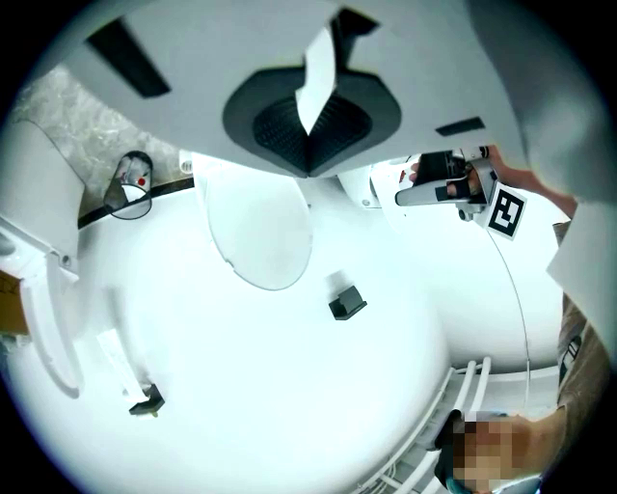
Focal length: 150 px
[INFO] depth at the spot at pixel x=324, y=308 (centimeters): 75
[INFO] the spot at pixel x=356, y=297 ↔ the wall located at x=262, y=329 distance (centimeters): 49
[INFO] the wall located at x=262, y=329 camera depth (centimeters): 59
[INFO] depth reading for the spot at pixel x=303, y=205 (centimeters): 54
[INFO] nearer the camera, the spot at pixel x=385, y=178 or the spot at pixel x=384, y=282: spot at pixel x=385, y=178
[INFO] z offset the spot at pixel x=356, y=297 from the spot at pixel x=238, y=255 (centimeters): 33
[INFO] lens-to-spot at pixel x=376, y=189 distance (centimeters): 72
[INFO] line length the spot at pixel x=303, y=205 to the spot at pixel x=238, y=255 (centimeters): 30
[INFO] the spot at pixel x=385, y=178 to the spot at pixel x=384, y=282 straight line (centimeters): 72
